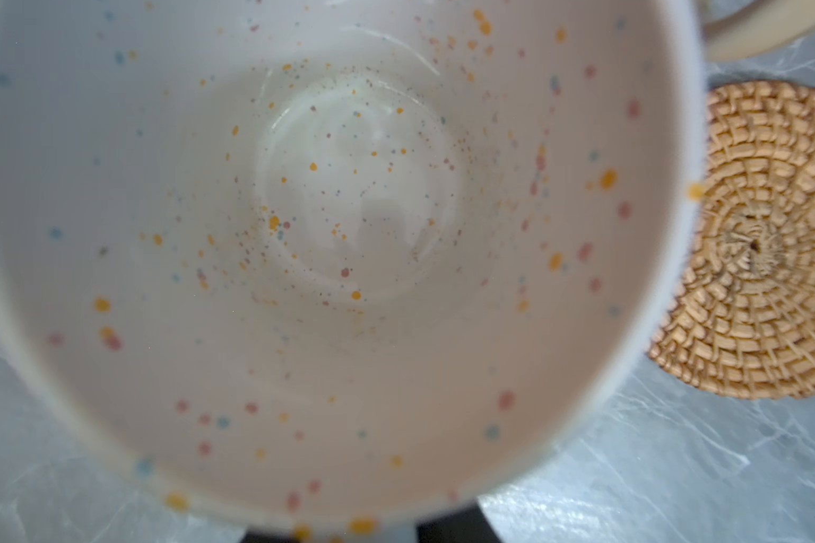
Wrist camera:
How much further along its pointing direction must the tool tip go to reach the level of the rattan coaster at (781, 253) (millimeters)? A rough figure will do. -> 47 mm
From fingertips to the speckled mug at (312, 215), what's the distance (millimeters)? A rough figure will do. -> 64 mm
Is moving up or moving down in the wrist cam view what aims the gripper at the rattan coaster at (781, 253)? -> Up
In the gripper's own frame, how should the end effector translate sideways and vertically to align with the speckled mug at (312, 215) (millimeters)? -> Left: 20 mm, up: 35 mm
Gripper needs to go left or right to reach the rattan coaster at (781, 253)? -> Right
